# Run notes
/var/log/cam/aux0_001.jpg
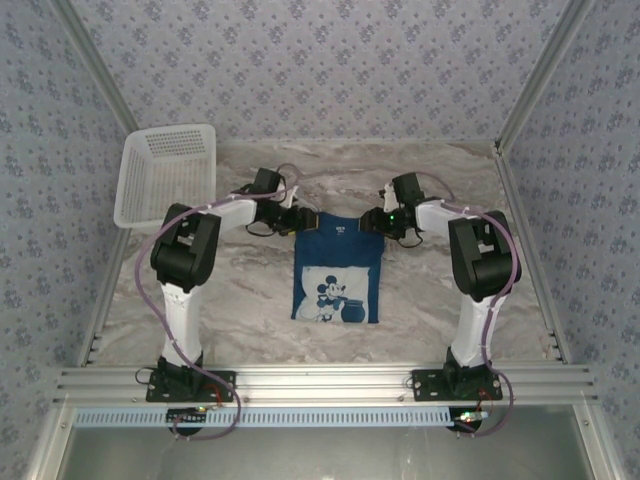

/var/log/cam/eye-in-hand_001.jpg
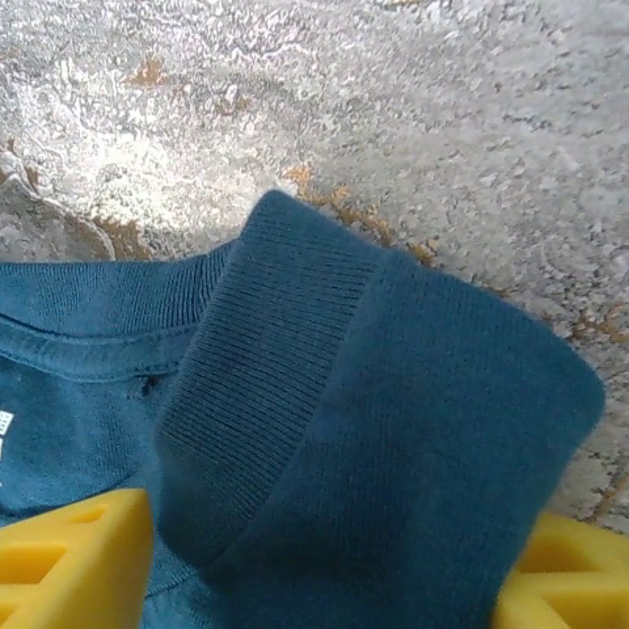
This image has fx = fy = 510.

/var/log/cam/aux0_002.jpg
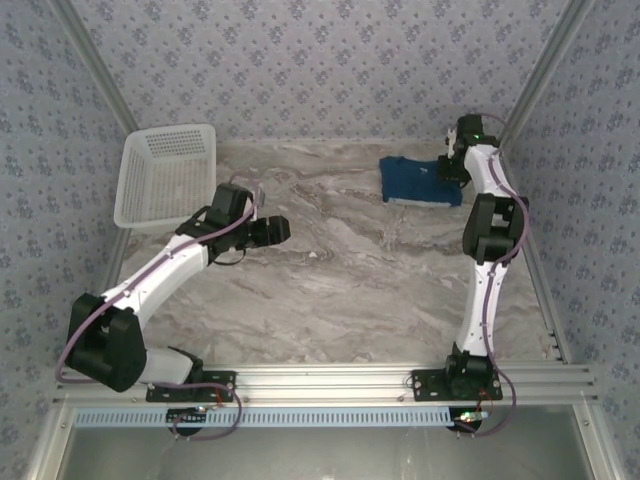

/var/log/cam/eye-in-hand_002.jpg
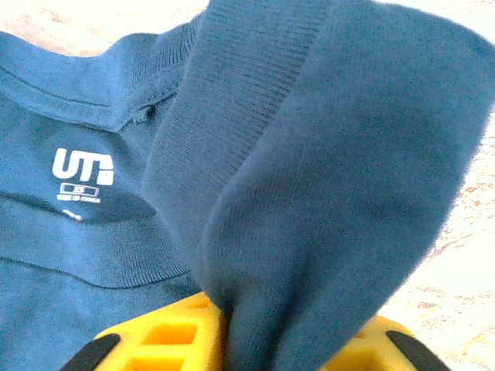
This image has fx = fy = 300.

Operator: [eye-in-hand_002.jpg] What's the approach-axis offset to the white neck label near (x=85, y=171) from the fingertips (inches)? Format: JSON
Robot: {"result_in": 2.7}
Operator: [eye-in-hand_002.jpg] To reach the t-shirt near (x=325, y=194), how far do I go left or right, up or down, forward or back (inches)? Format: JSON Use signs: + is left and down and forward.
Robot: {"left_in": -0.6, "down_in": -1.7, "forward_in": -0.6}
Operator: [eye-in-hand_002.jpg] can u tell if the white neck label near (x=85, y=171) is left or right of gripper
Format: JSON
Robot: {"result": "left"}
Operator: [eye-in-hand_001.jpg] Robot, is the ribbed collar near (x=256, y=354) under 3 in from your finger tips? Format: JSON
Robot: {"result": true}
